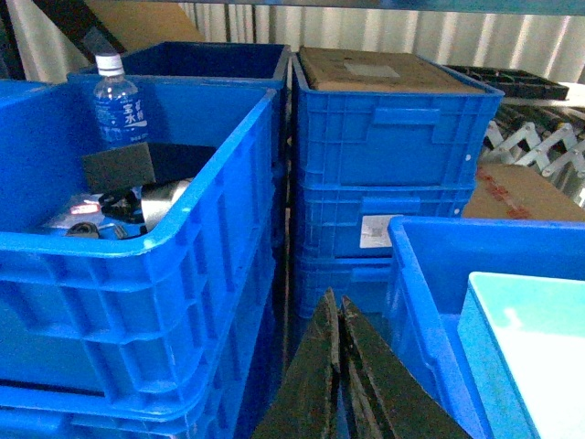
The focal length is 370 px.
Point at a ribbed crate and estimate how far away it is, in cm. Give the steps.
Location: (358, 137)
Endpoints: (296, 120), (487, 125)
Size in pixels = sqrt((487 - 296)^2 + (125 - 120)^2) = 191 px
True size: about 30.7 cm
Distance from the camera = focal length * true size / size in pixels = 370 * 30.7 / 191 = 59.5 cm
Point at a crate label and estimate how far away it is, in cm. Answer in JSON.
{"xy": [375, 224], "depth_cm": 67.2}
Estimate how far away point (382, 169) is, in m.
0.620
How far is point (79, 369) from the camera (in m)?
0.274
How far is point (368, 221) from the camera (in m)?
0.668
